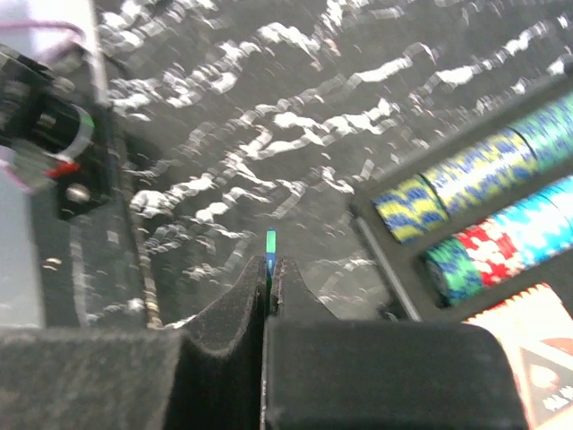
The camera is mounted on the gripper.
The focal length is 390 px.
1. What distance is the spot at pixel (359, 193) from the camera at in cm? Tell me briefly.
That's 29.5 centimeters.
2. Give me the range from the camera to the spot at pixel (414, 127). Give it in cm. Tell me briefly.
That's 34.7 centimeters.
3. Compute the depth of the spot at pixel (354, 157) in camera coordinates. Give it in cm. Tell me briefly.
35.6 centimeters from the camera.
